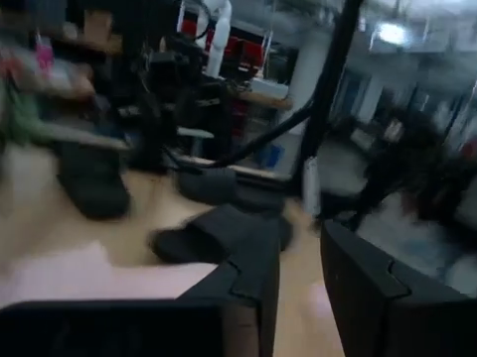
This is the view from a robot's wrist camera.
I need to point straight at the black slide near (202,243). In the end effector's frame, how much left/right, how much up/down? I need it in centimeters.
left 10.4cm, down 17.0cm

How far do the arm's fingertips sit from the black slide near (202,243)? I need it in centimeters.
34.3cm

